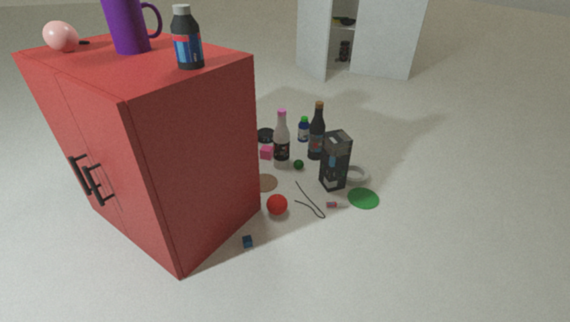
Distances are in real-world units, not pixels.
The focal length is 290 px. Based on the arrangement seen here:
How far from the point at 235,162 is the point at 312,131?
16.56 inches

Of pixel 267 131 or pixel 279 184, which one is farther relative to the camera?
pixel 267 131

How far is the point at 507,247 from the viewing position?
0.823m

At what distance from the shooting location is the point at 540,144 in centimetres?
125.7

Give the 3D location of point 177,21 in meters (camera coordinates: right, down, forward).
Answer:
(-0.188, -0.246, 0.517)

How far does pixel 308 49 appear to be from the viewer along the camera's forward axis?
183.9 cm

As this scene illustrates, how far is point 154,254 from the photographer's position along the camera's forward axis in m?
0.739

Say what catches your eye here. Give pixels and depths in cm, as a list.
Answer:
- bottle (281, 141): 101.9 cm
- cube (247, 241): 79.6 cm

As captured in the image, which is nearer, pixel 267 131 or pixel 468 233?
pixel 468 233

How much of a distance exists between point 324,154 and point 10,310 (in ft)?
2.885

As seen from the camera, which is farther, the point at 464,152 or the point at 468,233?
the point at 464,152

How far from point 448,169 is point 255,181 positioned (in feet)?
2.464

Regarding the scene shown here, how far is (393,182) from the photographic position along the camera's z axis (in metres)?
1.044

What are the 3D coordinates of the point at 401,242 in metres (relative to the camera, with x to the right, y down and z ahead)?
(0.329, 0.231, 0.831)

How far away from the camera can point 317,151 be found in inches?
44.00

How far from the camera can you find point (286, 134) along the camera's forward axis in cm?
101.3

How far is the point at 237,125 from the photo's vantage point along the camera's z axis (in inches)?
27.11

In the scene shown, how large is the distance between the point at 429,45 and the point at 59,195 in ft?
8.977
